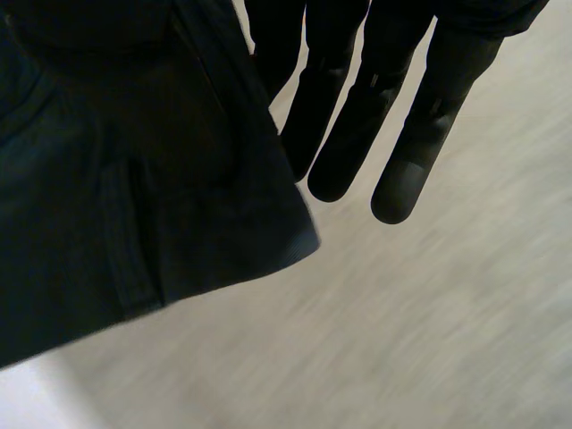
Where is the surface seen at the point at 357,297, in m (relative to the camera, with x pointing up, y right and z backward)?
(-0.133, 0.115, -0.548)

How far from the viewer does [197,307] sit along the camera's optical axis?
1.831ft

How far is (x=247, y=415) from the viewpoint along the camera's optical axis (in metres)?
0.538

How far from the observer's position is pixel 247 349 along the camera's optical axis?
54.8 centimetres

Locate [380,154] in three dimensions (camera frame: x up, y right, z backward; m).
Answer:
(0.092, 0.156, -0.565)

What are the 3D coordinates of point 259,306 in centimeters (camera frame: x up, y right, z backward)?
(-14.8, -3.6, -55.3)

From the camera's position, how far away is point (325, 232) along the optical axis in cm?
55.8

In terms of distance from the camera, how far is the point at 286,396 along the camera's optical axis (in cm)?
53.8

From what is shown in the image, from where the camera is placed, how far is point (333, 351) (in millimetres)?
542

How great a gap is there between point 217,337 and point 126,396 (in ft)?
0.558

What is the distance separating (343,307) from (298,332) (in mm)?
81

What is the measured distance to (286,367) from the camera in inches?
21.37

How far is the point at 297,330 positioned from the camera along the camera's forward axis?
1.795 ft

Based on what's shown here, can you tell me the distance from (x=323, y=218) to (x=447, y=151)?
22.7 centimetres

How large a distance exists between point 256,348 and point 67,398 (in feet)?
0.963

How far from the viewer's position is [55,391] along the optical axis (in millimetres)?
514

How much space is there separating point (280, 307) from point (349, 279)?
11.7cm

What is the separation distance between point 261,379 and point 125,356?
8.61 inches
